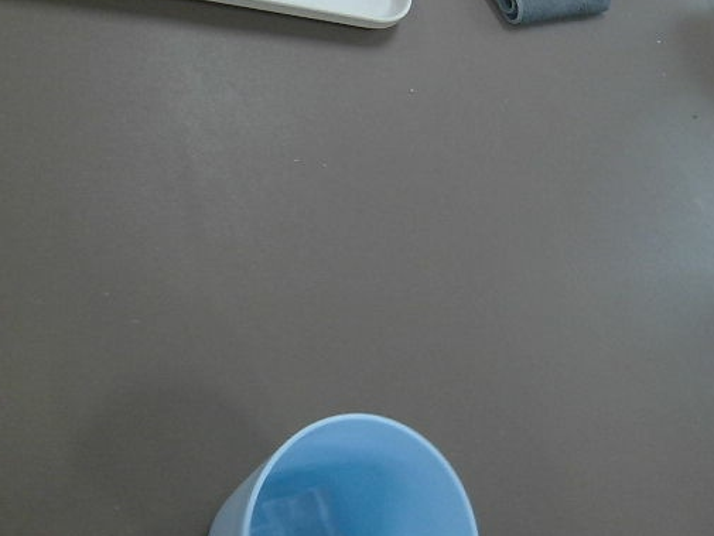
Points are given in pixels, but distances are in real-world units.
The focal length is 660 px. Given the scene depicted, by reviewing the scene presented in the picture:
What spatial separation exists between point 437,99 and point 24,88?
22.5 centimetres

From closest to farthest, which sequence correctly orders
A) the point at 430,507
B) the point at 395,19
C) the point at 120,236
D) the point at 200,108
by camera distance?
the point at 430,507, the point at 120,236, the point at 200,108, the point at 395,19

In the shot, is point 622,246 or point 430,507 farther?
point 622,246

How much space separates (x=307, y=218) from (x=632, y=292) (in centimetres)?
21.8

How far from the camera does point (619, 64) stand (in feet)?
1.664

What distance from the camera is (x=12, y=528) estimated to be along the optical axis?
222 millimetres

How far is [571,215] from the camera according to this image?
0.412 meters

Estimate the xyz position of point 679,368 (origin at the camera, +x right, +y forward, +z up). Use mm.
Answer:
(197, 402, -62)

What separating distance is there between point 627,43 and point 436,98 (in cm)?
22.5

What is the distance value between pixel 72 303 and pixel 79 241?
27mm

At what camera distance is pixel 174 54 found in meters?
0.325

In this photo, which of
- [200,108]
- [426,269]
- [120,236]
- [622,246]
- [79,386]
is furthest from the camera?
[622,246]

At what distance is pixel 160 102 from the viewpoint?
0.311 metres

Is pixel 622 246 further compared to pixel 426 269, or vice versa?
pixel 622 246

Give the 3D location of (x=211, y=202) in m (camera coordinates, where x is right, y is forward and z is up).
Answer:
(-0.067, 0.302, 0.030)

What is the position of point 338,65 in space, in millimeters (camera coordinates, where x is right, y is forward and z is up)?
(-10, 372, 115)

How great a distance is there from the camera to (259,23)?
358mm

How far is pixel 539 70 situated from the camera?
1.497 ft

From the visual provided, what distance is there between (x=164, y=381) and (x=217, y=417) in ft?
0.084

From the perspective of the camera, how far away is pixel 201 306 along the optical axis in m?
0.282

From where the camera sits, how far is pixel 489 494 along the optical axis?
30.9cm

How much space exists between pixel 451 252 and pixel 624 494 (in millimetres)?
156

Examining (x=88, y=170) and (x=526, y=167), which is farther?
(x=526, y=167)
